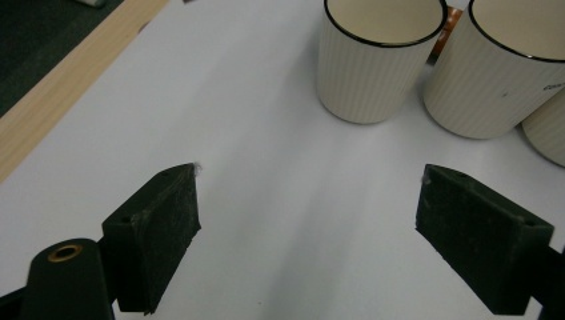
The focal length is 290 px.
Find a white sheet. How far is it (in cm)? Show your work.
Pixel: (267, 166)
Endpoints: (25, 159), (543, 159)
Size in the image = 543 - 25 = 518 px
Actual size ≈ 47.4 cm
Distance from the camera = focal length × actual size / size in the image = 290 × 47.4 / 518 = 26.5 cm
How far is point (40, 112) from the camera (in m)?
0.329
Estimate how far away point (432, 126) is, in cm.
27.1
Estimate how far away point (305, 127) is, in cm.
27.7
